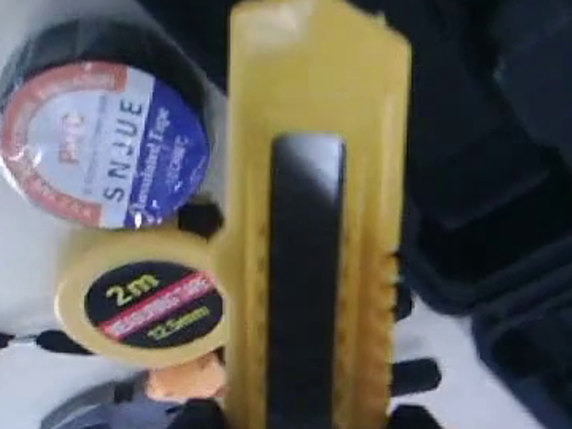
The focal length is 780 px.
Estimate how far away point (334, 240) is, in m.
0.109
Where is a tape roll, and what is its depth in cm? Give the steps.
Pixel: (97, 127)
Endpoints: (100, 19), (100, 226)
Size in the image = 226 - 19 = 207 px
True size ≈ 5.4 cm
Distance from the camera = focal length × true size / size in the image = 780 × 5.4 / 207 = 20.3 cm
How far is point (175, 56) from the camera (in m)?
0.194
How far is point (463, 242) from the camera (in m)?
0.237
